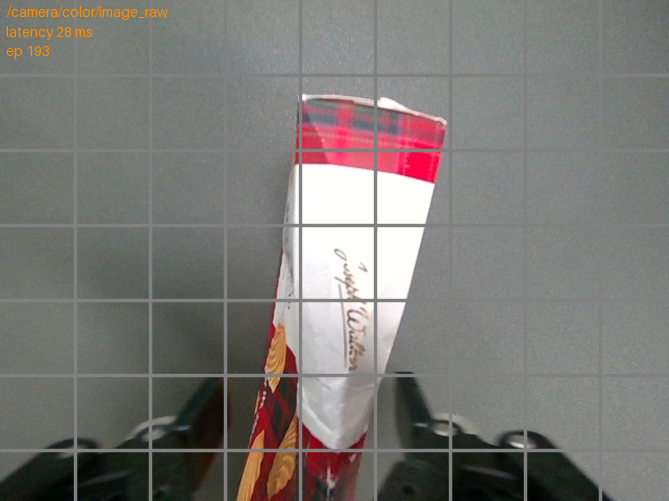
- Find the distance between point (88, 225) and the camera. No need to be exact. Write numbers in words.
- Eight inches
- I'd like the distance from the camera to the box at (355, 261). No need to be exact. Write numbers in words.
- Four inches
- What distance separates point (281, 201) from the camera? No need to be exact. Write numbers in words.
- Eight inches
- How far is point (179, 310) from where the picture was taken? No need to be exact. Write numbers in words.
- Eight inches
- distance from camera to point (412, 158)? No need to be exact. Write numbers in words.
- Four inches
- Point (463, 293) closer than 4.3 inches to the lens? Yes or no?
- No
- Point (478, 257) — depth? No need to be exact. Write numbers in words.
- Nine inches
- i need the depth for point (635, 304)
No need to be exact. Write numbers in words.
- Nine inches
